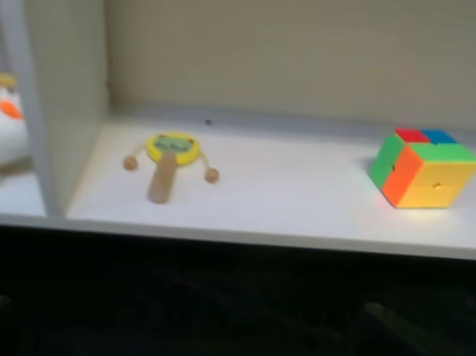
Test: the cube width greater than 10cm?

Nope.

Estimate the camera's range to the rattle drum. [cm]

From where the picture was taken, the rattle drum is about 31.3cm away.

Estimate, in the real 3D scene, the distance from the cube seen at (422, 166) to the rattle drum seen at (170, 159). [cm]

The cube and the rattle drum are 20.0cm apart.

